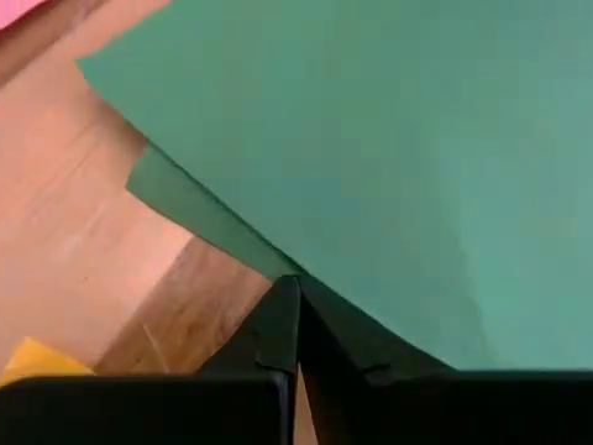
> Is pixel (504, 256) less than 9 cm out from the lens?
No
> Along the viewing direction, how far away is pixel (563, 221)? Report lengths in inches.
5.7 in
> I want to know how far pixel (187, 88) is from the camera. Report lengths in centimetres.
12.3 cm
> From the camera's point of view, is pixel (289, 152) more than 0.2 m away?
No
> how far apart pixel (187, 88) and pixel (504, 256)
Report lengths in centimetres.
11.5 cm
